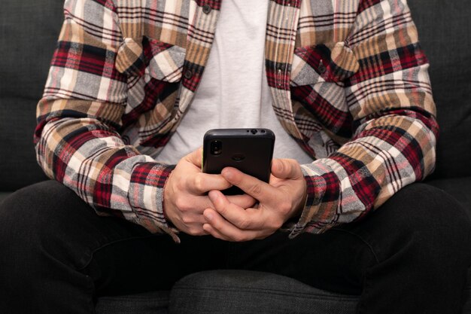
A gripper closing on the black smartphone needs an opening of about 7.5 centimetres.
The z-distance from the camera to the black smartphone is 90.8 centimetres.
